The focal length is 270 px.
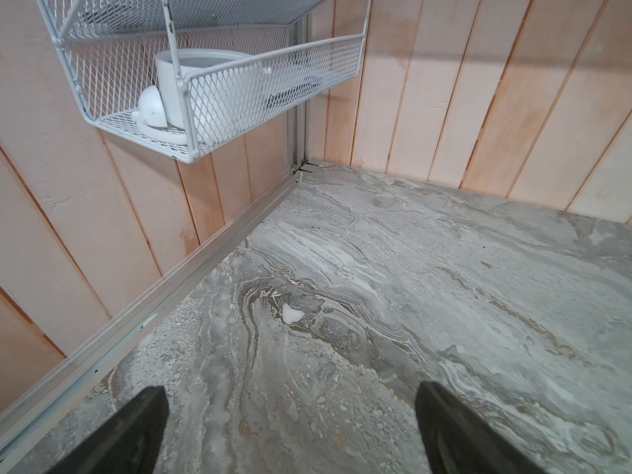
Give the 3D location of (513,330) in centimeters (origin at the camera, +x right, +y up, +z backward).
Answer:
(16.3, -7.4, -23.7)

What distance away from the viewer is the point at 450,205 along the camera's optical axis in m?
0.383

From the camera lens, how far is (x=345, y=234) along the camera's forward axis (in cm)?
32.9

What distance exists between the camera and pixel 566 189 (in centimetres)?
40.1

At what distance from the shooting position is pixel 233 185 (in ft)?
1.297

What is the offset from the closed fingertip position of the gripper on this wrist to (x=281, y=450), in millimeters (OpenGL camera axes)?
(-13, -73, -68)

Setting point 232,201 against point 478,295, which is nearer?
point 478,295

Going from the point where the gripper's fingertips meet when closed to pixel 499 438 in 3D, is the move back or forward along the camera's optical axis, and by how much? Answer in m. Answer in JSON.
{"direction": "back", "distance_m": 0.025}

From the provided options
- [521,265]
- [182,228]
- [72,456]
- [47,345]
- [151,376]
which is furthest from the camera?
[182,228]

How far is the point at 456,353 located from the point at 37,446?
0.986 feet

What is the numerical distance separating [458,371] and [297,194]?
11.02 inches

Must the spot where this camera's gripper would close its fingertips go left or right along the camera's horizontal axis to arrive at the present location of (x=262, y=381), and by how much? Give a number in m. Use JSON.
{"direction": "left", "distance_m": 0.031}

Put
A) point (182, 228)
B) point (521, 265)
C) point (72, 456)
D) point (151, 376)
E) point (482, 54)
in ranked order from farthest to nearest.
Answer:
point (482, 54), point (182, 228), point (521, 265), point (151, 376), point (72, 456)

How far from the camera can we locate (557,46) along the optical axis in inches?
13.41

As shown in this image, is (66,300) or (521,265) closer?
(66,300)

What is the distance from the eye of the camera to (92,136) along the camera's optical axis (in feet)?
0.711

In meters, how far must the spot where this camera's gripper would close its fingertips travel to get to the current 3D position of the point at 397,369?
0.138

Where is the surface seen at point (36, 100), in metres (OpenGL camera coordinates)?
(-0.208, 0.095, -0.180)

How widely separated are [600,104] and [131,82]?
20.17 inches

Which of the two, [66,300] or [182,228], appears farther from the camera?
[182,228]

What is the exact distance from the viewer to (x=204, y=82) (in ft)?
0.504

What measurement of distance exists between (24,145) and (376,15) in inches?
16.92

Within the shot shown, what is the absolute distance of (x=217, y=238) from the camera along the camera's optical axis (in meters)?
0.378

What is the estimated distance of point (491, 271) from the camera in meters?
0.289

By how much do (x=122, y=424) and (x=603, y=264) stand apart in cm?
42.4

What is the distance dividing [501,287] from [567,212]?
192mm

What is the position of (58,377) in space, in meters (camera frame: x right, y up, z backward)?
(-0.240, -0.122, -0.222)
